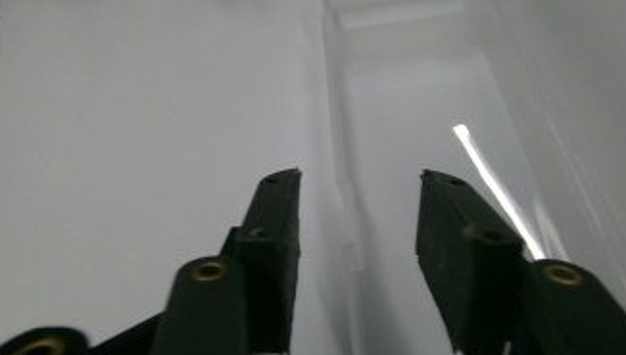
Pixel x=31, y=246 has a depth from the camera of 16.5 cm.
Measured point to point, pixel x=68, y=96 and pixel x=237, y=47 are 8.9 cm apart.
In camera coordinates, pixel x=392, y=162 has a depth of 15.9 cm.
Seen from the camera, pixel x=237, y=47 lies further off than pixel x=342, y=142 by about 4.5 cm.
From the viewpoint of this photo, pixel x=68, y=96 is 21.1 cm away.
The distance from the camera to pixel x=95, y=100 comes out to 20.6 cm.
From where the picture was taken, pixel x=0, y=336 is about 14.6 cm away.
